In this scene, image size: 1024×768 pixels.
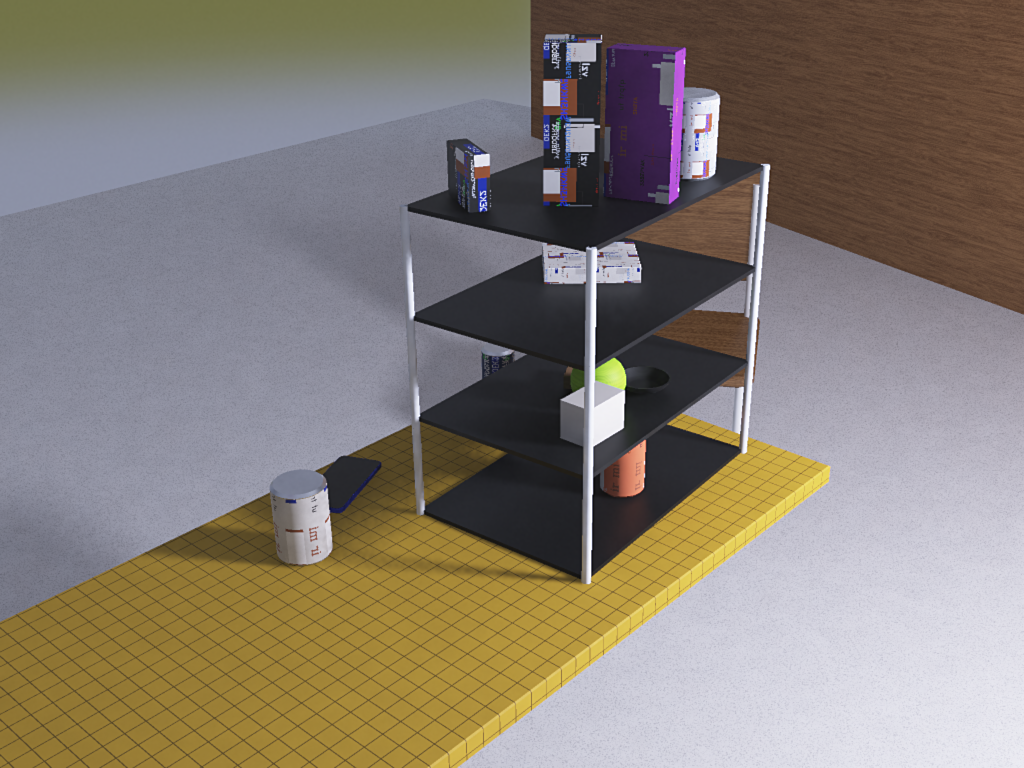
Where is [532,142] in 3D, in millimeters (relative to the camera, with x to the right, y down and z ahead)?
(117, -1373, 6765)

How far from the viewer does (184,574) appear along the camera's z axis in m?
1.564

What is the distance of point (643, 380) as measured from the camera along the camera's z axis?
5.611ft

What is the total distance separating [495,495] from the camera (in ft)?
5.652

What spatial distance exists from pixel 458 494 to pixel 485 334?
32.0cm

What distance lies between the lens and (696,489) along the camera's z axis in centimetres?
174.2

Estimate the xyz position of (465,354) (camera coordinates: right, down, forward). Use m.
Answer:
(-0.161, -0.102, 4.107)

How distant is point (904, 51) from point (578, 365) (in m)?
3.640

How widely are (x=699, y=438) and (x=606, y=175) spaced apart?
534 millimetres

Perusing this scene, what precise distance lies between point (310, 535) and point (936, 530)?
2035 mm

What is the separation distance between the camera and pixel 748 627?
2708 millimetres

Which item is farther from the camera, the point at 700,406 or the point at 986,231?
the point at 986,231

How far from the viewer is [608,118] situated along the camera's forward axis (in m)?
1.476

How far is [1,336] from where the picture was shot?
14.131 ft

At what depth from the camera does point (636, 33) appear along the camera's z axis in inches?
230.67

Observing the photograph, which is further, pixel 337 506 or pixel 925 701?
pixel 925 701

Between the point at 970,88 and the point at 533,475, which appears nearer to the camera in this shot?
the point at 533,475
